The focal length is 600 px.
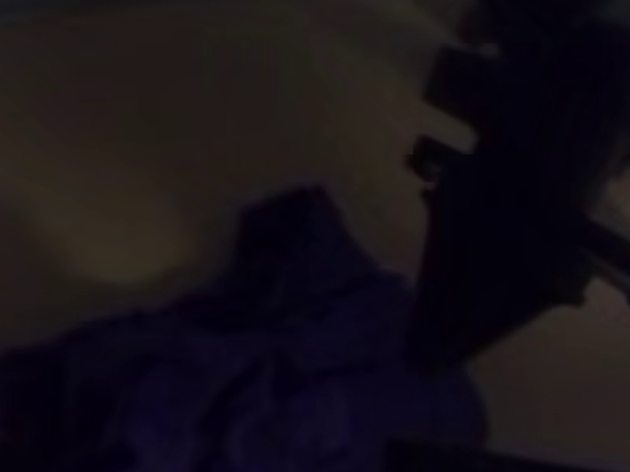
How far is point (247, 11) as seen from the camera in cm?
63.5

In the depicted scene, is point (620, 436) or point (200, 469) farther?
point (620, 436)

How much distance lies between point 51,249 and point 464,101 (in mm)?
282

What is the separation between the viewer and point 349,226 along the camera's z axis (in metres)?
0.48

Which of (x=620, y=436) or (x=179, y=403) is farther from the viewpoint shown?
(x=620, y=436)

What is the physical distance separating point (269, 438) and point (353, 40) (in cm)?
49.0

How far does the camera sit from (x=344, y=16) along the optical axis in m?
0.69

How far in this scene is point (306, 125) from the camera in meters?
0.54

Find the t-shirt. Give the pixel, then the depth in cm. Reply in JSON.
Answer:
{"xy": [249, 401], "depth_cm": 30.2}

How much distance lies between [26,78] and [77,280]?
21.9 centimetres

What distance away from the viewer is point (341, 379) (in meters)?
0.35

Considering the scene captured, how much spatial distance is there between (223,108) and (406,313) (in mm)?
244

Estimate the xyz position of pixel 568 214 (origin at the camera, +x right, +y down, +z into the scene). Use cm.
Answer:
(10.8, -1.1, 24.0)

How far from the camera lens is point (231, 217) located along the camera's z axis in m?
0.45

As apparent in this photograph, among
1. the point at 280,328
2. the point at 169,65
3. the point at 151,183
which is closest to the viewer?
the point at 280,328

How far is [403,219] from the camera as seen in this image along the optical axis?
1.654ft

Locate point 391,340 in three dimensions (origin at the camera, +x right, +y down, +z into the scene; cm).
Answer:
(5.2, 6.8, 39.2)

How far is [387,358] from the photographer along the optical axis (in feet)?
1.26
